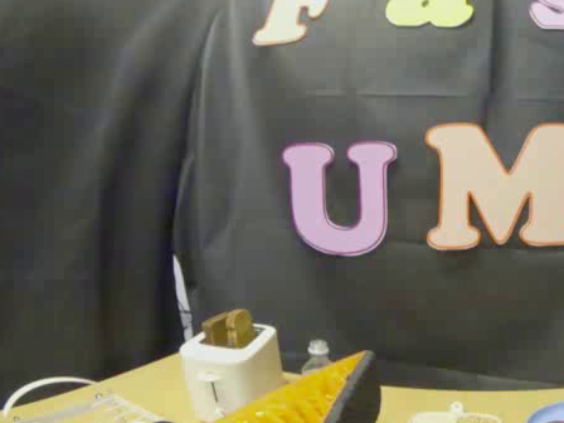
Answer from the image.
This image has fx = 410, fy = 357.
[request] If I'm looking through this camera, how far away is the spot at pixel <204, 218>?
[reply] 46.6 in.
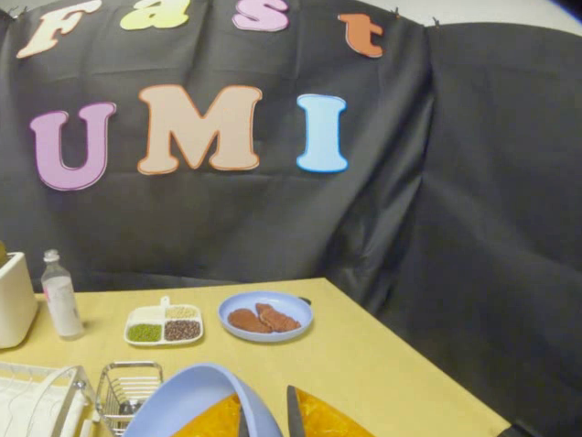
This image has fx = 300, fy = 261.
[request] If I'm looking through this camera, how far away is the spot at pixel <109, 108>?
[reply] 28.7 in.
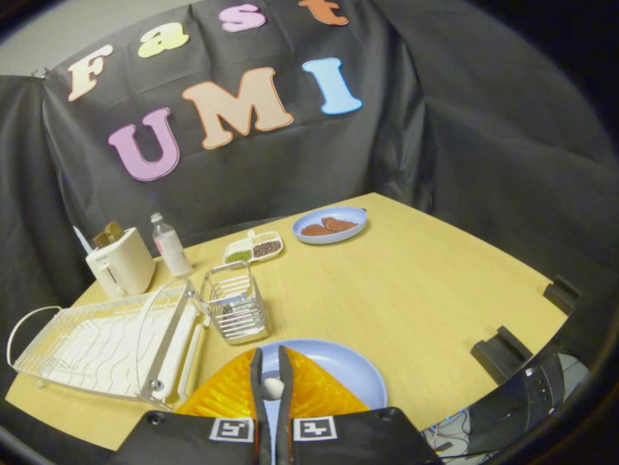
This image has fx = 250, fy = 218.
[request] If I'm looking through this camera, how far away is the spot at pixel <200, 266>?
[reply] 24.9 in.
